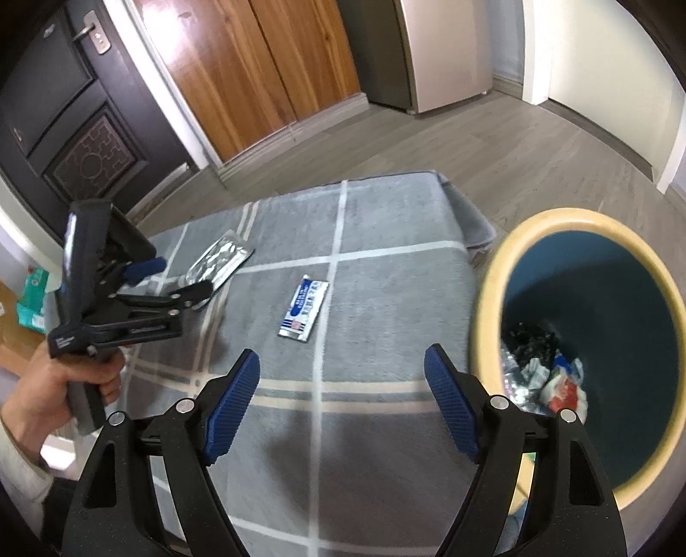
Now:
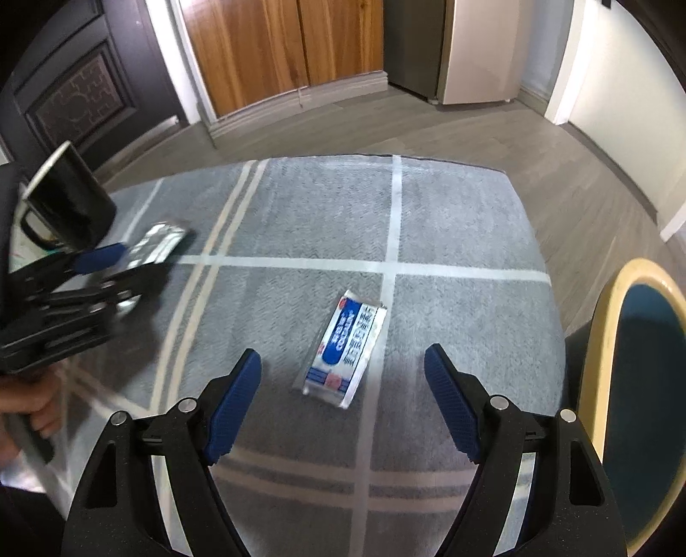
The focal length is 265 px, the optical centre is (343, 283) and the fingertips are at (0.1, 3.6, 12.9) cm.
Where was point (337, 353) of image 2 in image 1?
[298, 309]
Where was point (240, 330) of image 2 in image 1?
[247, 309]
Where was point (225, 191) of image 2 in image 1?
[234, 227]
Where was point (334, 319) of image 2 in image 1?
[297, 291]
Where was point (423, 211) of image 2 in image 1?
[358, 218]
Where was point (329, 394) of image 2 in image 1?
[293, 332]
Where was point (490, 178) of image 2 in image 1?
[415, 180]
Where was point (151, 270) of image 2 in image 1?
[204, 286]
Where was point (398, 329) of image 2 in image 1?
[337, 293]
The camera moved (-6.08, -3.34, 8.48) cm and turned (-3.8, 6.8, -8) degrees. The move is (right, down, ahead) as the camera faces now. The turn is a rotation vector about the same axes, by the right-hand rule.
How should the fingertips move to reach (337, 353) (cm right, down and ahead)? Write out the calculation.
Match in image 1: (298, 309)
Lens distortion: small
Corrected for the turn = (298, 309) rotated by (3.8, -6.8, 8) degrees = (263, 283)
Shift in x = 263 - 337 = -74 px
Pixels from centre = 263 - 343 = -80 px
Depth = (focal length * move right - pixels from centre * move ahead) / shift = (265 * (-6.08) - (-80) * 8.48) / (-74) = (-1611.2 - (-678.4)) / (-74) = -932.8 / (-74) = 12.6 cm
Right of the camera = (x - centre x) * depth / focal length = (337 - 343) * 12.6 / 265 = -0.3 cm
Down from the camera = (y - centre y) * depth / focal length = (353 - 283) * 12.6 / 265 = 3.3 cm
Offset = (right, down, depth) - fingertips = (-0.3, 3.3, 12.6) - (0.1, 3.6, 12.9) = (-0.4, -0.3, -0.3) cm
Between the fingers? yes
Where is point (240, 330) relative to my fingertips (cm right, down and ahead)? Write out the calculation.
Match in image 1: (247, 309)
Lens distortion: small
Corrected for the turn = (247, 309) rotated by (3.8, -6.8, 8) degrees = (208, 276)
Shift in y = 276 - 330 = -54 px
Pixels from centre = 276 - 283 = -7 px
Depth = (focal length * move down - pixels from centre * move ahead) / shift = (265 * (-3.34) - (-7) * 8.48) / (-54) = (-885.1 - (-59.36)) / (-54) = -825.74 / (-54) = 15.3 cm
Right of the camera: about -6.4 cm
Down from the camera: about 2.9 cm
Offset = (right, down, depth) - fingertips = (-6.4, 2.9, 15.3) - (0.1, 3.6, 12.9) = (-6.5, -0.7, 2.4) cm
Between the fingers? no
